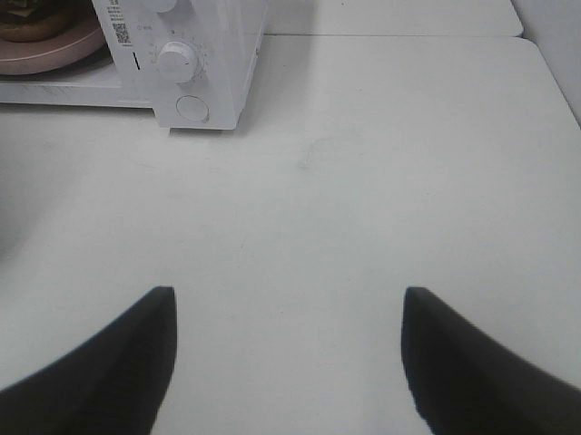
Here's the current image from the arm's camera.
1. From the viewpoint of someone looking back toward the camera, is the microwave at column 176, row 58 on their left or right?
right
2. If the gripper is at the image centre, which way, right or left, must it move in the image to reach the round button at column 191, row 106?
left
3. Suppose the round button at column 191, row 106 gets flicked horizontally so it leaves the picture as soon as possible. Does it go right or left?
left
